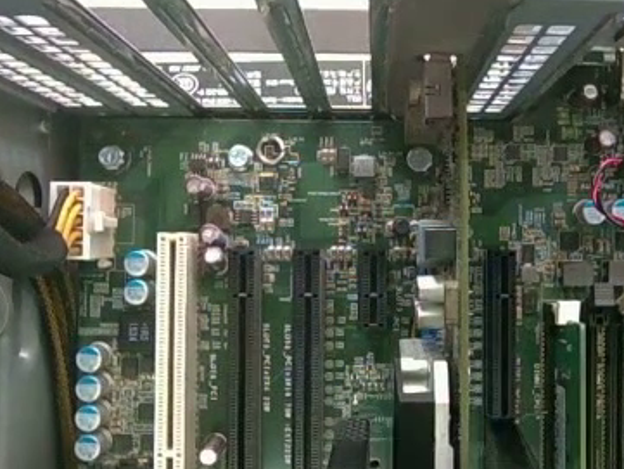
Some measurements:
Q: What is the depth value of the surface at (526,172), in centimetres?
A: 21.7
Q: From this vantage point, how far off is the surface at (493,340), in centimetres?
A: 21.5
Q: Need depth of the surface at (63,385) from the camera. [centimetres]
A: 22.5
